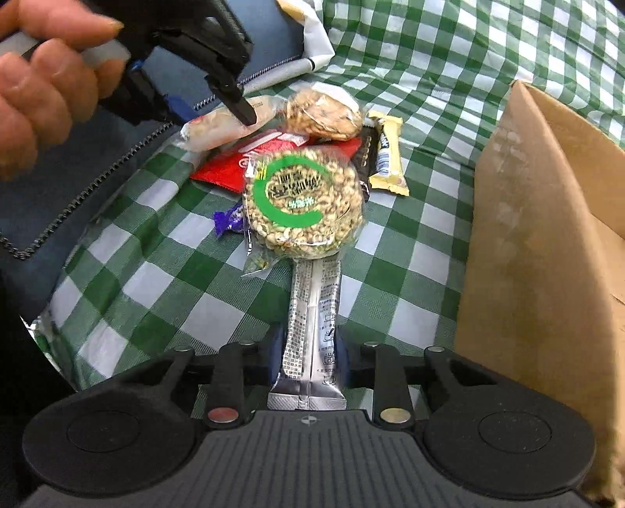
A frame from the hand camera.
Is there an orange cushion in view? No
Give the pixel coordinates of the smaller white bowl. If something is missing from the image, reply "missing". missing
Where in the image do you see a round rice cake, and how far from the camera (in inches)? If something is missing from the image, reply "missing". [303, 203], 7 inches
